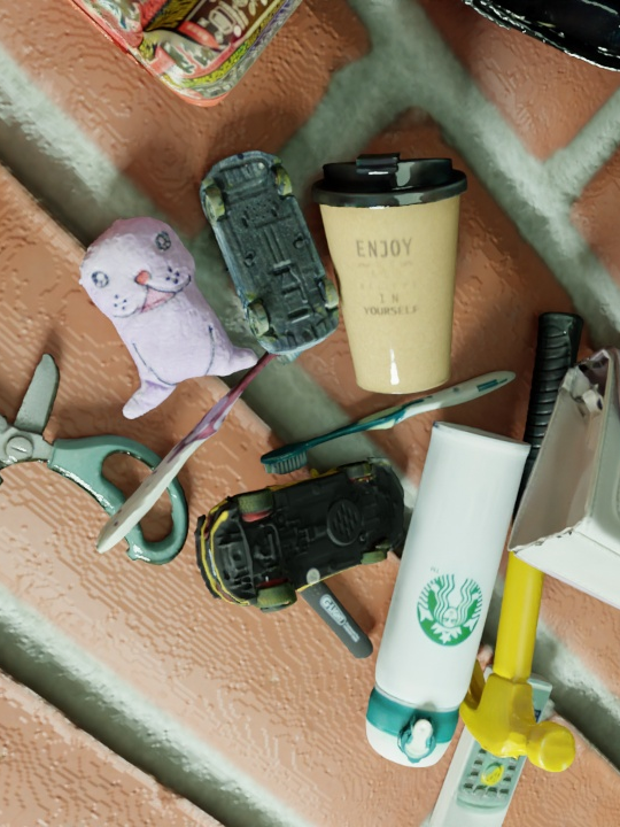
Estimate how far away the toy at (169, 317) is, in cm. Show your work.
Edges: (119, 219), (189, 379)
Actual span parallel to the image plane ≈ 9.9 cm
Span in the image = sqrt((189 - 119)^2 + (379 - 219)^2) = 175 px
Focal length ≈ 1050 px
Distance from the camera = focal length * actual span / span in the image = 1050 * 9.9 / 175 = 59.4 cm
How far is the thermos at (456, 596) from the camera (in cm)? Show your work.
Edges: (482, 430), (397, 763)
Actual span parallel to the image plane ≈ 22.9 cm
Span in the image = sqrt((482 - 397)^2 + (763 - 430)^2) = 344 px
Distance from the camera = focal length * actual span / span in the image = 1050 * 22.9 / 344 = 69.9 cm
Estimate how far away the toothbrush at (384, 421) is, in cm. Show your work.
Edges: (265, 469), (513, 371)
Actual span parallel to the image plane ≈ 17.6 cm
Span in the image = sqrt((513 - 265)^2 + (469 - 371)^2) = 267 px
Distance from the camera = focal length * actual span / span in the image = 1050 * 17.6 / 267 = 69.2 cm
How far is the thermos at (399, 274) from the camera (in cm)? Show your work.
Edges: (391, 154), (372, 392)
Actual span parallel to the image plane ≈ 14.5 cm
Span in the image = sqrt((391 - 372)^2 + (392 - 154)^2) = 239 px
Distance from the camera = focal length * actual span / span in the image = 1050 * 14.5 / 239 = 63.7 cm
